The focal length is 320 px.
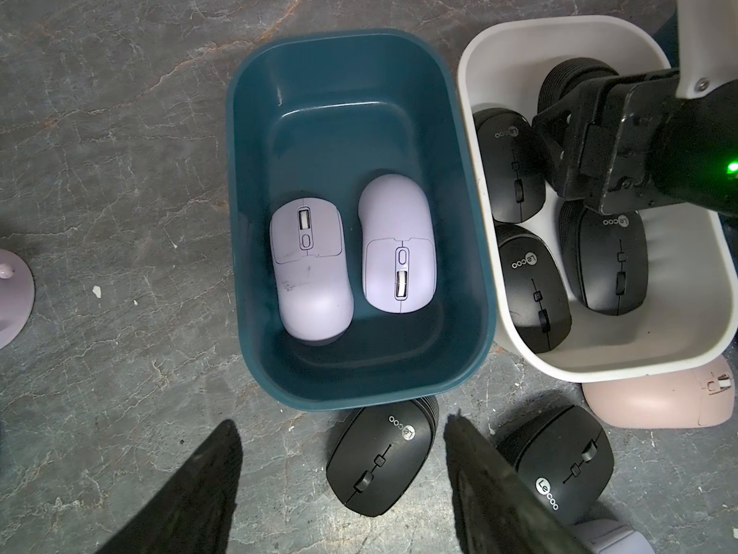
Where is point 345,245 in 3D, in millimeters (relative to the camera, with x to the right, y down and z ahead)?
(-21, -26, 274)

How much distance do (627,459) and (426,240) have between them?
0.742 ft

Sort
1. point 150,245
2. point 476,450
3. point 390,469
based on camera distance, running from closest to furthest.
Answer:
point 476,450, point 390,469, point 150,245

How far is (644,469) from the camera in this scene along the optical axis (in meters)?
0.275

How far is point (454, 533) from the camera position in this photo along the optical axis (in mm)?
255

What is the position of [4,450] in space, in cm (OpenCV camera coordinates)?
(-28.2, 12.5, 23.1)

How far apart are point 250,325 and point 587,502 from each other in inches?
10.21

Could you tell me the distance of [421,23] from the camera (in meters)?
0.313

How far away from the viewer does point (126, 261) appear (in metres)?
0.257

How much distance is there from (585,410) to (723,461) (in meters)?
0.122

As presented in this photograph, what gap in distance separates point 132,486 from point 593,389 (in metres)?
0.361

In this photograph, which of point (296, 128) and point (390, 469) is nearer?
point (390, 469)

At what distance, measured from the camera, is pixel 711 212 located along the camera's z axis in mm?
239

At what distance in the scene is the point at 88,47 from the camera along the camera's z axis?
0.278 m

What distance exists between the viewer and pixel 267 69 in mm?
234

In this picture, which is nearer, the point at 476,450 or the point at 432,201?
the point at 476,450

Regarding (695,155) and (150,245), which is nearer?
(695,155)

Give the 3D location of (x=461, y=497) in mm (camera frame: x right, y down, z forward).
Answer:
(23, 52, 86)

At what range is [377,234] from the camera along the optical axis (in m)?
0.247

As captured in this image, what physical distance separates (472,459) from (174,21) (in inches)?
16.06

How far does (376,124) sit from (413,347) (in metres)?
0.187

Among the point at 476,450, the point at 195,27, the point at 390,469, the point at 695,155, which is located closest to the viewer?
the point at 476,450

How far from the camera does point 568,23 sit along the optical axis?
0.830ft
